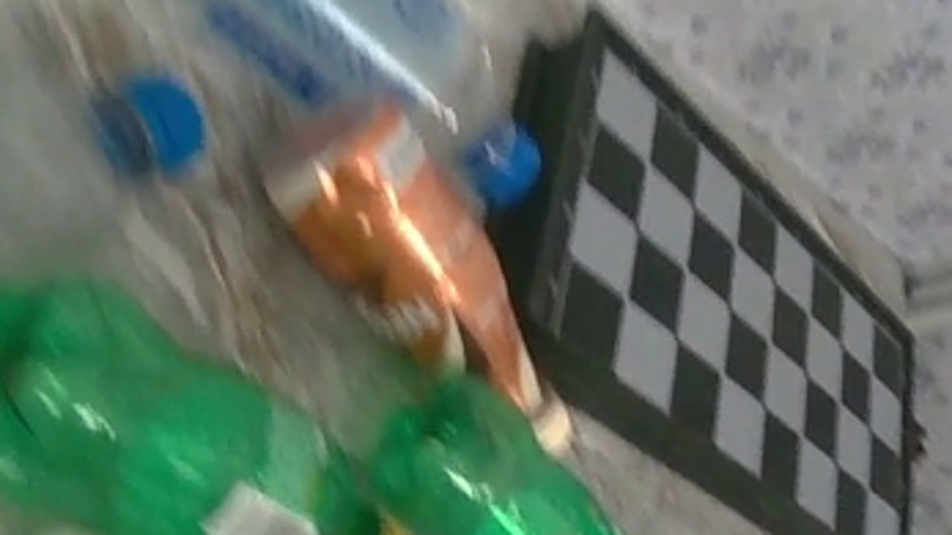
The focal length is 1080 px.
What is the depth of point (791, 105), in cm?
73.1
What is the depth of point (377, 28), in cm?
38.6
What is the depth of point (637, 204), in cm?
52.2
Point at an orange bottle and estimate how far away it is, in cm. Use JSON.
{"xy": [388, 226], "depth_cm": 37.2}
